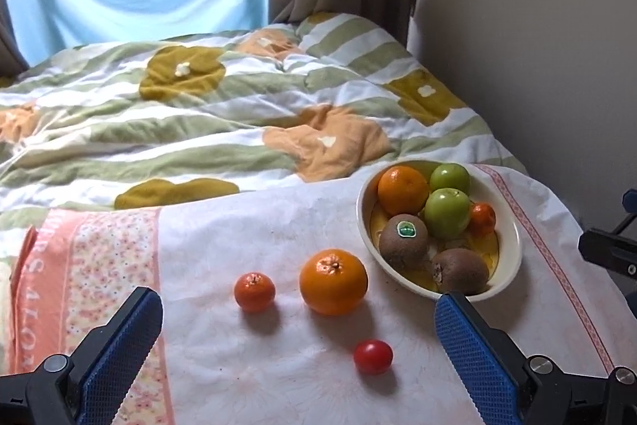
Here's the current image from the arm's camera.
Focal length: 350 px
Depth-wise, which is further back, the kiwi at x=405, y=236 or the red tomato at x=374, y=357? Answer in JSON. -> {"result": "kiwi"}
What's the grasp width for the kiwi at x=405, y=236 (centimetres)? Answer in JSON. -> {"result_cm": 5.0}
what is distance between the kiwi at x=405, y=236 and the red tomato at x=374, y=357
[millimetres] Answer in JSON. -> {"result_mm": 119}
